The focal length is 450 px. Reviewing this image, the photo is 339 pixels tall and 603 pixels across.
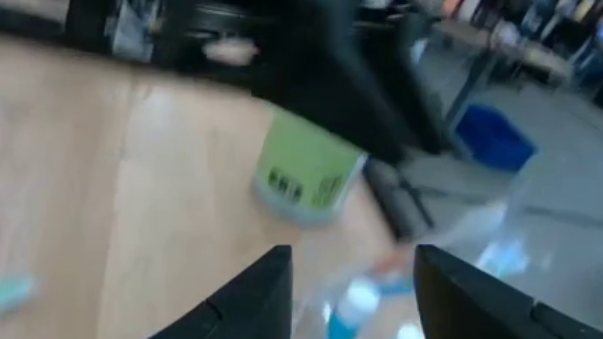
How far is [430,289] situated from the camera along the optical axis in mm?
93

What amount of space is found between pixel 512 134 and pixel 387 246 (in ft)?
10.09

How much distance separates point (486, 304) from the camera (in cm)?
7.3

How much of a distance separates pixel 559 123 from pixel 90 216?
5.10 m

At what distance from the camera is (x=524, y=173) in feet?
10.42

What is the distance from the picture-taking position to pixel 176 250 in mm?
391

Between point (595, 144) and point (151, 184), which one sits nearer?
point (151, 184)

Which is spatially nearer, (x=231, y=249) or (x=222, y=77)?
(x=222, y=77)

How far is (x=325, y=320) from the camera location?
0.39 m

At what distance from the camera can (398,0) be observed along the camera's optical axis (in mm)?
253

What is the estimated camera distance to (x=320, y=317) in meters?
0.39

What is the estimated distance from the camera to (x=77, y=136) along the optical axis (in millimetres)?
467

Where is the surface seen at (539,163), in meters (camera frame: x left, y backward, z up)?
(-1.833, -3.440, 0.042)

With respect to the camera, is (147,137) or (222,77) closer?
(222,77)

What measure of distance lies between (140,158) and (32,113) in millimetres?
118

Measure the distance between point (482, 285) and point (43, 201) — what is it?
391 mm

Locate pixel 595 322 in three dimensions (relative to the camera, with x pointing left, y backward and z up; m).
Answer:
(-1.360, -2.026, -0.710)

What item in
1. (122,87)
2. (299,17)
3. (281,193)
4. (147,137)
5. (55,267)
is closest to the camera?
(299,17)

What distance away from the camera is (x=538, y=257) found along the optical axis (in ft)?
7.62

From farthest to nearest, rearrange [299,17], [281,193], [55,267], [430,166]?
[430,166]
[281,193]
[55,267]
[299,17]

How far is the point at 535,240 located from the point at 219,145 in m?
2.41

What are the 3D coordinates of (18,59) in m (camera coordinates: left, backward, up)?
(0.334, -0.543, 0.130)

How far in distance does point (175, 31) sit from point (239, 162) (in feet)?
1.22
